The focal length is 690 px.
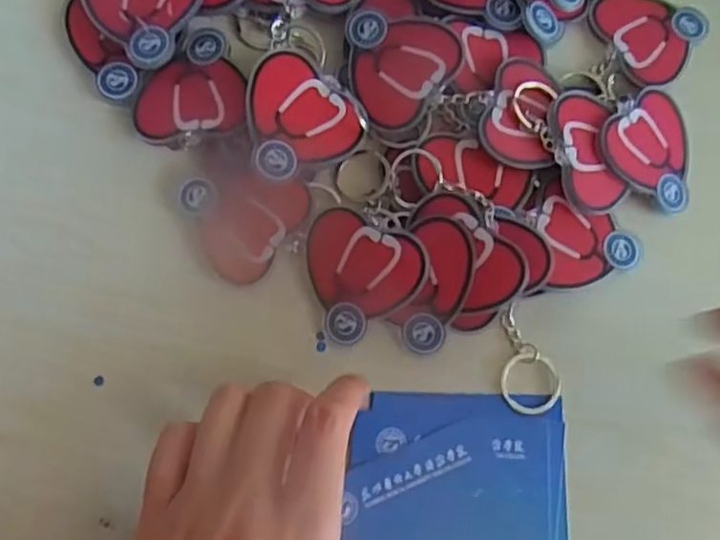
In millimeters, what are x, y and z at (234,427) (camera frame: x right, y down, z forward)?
(-43, 54, 239)

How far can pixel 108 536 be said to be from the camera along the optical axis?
26.2cm

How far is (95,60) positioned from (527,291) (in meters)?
0.21

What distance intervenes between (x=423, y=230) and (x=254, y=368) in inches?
3.46

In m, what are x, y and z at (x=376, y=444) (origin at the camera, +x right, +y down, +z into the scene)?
(0.007, 0.069, 0.275)

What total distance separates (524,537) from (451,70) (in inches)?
7.63

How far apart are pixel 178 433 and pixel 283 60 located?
15.4 centimetres

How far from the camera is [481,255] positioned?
0.28 metres

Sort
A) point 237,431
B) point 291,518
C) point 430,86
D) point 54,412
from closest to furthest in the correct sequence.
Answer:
point 291,518
point 237,431
point 54,412
point 430,86

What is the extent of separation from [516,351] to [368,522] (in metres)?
0.09

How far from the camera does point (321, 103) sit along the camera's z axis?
29.0 cm

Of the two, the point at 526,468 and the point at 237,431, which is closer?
the point at 237,431

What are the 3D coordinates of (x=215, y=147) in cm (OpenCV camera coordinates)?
(-6.0, -5.1, 28.8)

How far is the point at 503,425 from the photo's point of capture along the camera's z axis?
11.02 inches

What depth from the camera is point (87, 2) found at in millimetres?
297

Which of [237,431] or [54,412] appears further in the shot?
[54,412]

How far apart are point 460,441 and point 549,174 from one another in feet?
0.39

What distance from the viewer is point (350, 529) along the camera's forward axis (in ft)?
0.87

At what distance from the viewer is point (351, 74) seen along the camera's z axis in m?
0.30

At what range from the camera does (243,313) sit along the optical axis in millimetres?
283

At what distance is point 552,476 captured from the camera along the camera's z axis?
0.911 feet

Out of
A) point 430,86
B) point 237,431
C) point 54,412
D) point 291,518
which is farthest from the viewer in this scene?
point 430,86

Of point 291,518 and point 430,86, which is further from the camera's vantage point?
point 430,86
